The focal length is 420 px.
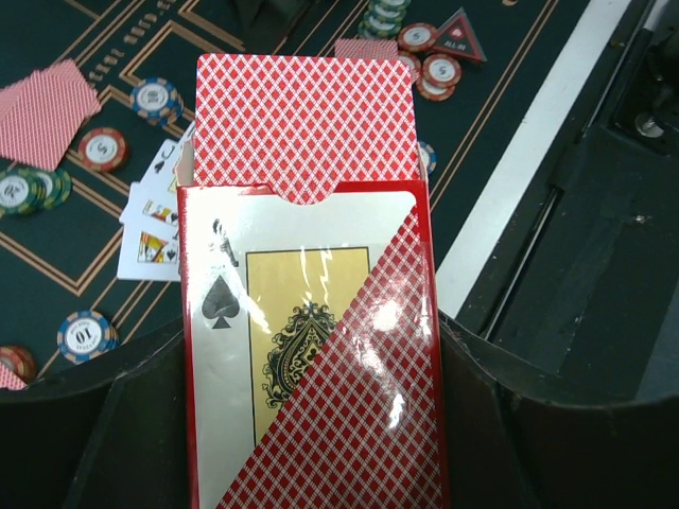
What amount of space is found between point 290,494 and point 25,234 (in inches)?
14.50

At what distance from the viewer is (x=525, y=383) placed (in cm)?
7.6

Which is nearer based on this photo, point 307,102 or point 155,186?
point 307,102

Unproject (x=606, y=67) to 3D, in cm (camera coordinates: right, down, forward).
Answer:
(29.3, -20.9, 44.9)

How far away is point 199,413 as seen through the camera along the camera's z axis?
7.8 cm

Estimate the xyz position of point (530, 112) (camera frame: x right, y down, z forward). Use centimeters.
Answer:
(19.9, -15.0, 42.5)

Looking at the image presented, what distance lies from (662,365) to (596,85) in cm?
29.1

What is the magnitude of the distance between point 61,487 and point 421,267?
8.4cm

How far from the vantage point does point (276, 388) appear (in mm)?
100

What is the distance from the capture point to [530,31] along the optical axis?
1.471ft

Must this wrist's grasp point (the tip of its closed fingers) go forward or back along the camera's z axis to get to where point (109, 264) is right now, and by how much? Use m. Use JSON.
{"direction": "forward", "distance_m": 0.203}

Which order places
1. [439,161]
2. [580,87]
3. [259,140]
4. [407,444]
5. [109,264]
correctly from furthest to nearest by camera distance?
[580,87], [439,161], [109,264], [259,140], [407,444]

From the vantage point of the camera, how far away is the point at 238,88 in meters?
0.116

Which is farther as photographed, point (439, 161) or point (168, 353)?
point (439, 161)

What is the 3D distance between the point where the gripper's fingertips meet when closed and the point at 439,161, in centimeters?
29.5

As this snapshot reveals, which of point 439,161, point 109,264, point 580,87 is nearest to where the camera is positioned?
point 109,264

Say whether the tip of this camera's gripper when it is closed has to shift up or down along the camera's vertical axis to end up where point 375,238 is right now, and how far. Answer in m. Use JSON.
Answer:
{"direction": "up", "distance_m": 0.023}

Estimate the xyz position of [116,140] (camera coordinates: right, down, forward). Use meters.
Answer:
(-0.196, -0.105, 0.366)

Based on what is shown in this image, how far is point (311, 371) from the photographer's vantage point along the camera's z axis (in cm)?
10.1

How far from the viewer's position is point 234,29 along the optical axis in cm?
41.8

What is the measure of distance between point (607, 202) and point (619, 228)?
28 mm

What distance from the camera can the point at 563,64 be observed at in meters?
0.443

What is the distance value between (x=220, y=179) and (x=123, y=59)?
382 millimetres

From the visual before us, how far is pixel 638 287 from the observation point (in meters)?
0.388

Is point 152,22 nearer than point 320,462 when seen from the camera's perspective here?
No

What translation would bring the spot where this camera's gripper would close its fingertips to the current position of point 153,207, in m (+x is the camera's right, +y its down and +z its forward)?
(-0.158, -0.063, 0.218)
